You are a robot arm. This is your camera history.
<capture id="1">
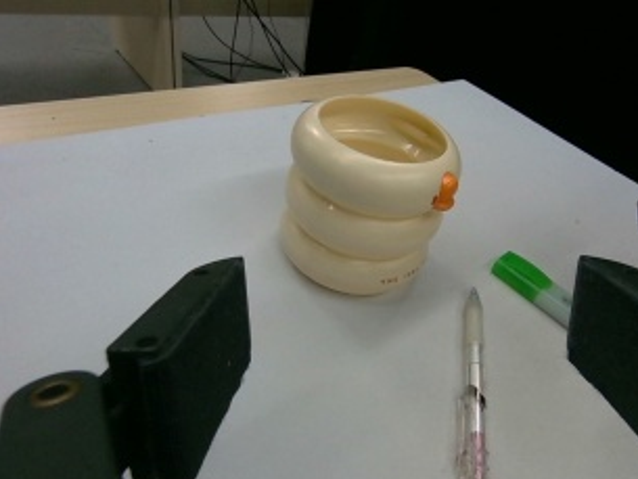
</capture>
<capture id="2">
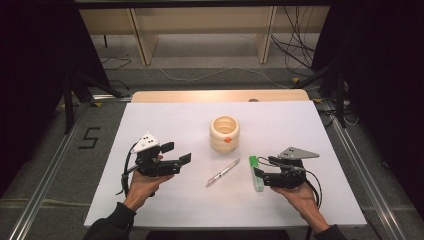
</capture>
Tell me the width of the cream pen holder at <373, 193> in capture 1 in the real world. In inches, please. 3.8
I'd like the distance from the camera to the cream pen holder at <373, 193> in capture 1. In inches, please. 9.3
